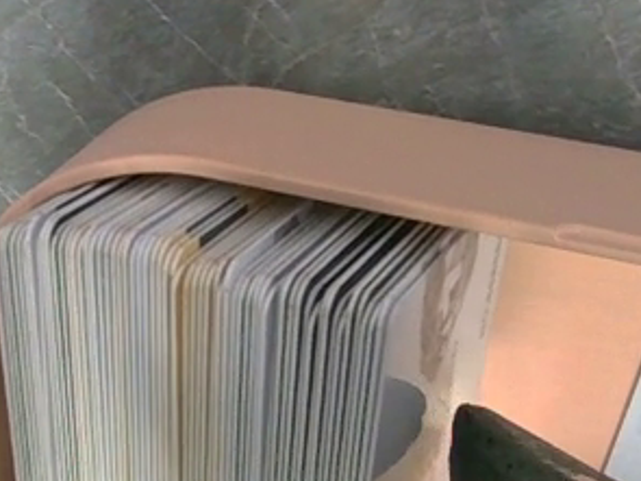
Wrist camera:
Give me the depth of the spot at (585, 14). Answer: I'd say 5.9 inches.
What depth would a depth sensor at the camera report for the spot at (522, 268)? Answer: I'd estimate 6.5 inches.
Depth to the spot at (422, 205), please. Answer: Depth: 4.8 inches.
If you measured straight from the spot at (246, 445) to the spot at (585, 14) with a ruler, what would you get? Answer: Just about 3.3 inches.
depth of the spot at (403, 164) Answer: 5.2 inches, roughly.
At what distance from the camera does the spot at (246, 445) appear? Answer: Approximately 4.9 inches.
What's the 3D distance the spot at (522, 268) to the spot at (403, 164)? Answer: It's about 1.7 inches.
